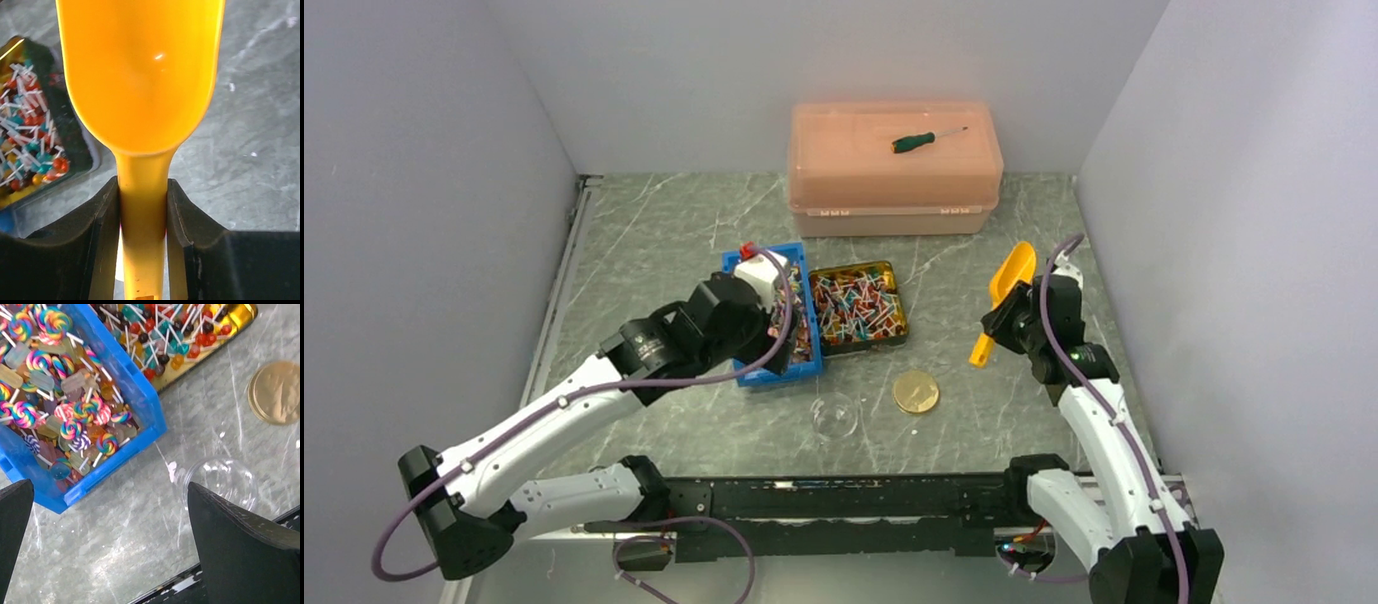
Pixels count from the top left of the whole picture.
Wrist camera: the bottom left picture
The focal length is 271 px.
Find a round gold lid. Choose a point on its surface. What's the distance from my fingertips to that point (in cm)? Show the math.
Where the fingertips would meet: pixel (108, 487), depth ~ 14.9 cm
Round gold lid: pixel (282, 391), depth ~ 35.2 cm
Forward = object depth - fingertip depth = 35.2 - 14.9 = 20.3 cm
Right of the fingertips ~ 21.9 cm
Down from the fingertips ~ -10.1 cm
Total distance = sqrt(forward**2 + right**2 + down**2) = sqrt(20.3**2 + 21.9**2 + (-10.1)**2) = 31.5 cm
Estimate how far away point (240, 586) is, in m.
0.083
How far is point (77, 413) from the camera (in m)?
0.299
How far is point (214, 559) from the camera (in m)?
0.107
